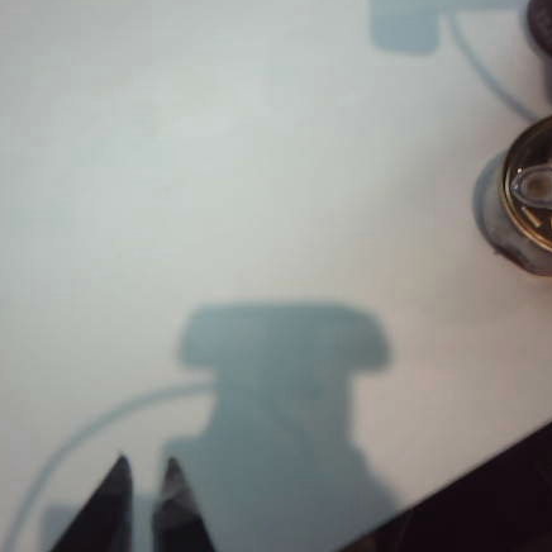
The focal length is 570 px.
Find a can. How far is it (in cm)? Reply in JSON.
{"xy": [537, 191], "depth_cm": 20.1}
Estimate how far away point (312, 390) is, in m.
0.241
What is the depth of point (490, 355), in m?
0.226
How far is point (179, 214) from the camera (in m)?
0.274
